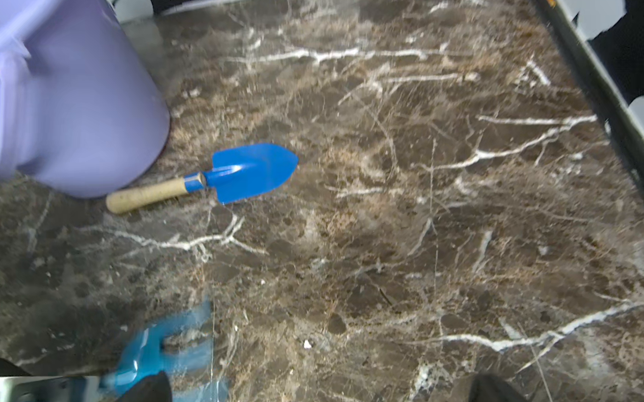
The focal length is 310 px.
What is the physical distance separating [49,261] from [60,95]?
18.5cm

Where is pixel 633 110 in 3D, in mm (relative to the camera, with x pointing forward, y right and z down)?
(382, 374, -102)

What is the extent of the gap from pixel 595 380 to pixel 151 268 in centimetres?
39.9

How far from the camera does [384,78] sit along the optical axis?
1.280 ft

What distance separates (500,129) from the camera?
1.121ft

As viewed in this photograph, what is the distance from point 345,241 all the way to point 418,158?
11.7 centimetres

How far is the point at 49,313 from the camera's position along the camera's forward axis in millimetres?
305

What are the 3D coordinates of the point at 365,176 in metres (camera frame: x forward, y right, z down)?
(0.334, 0.046, -0.023)

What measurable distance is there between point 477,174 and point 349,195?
0.132 metres

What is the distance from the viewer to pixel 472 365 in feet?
0.821

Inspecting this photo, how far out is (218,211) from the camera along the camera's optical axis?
334 mm

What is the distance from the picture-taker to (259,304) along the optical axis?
28.8cm

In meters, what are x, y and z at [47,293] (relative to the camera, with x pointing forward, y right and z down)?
(0.315, -0.287, 0.090)

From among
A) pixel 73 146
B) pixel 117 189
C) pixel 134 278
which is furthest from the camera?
pixel 117 189

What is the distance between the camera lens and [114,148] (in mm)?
313

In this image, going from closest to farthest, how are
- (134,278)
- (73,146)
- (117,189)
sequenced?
(73,146) → (134,278) → (117,189)

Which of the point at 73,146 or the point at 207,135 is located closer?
the point at 73,146

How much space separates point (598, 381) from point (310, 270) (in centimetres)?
24.0

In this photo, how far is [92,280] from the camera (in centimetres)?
31.5

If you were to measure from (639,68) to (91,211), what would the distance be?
2.154ft

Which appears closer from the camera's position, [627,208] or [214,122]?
[627,208]

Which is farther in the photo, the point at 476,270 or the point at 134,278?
the point at 134,278

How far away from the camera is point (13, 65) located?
20.1cm
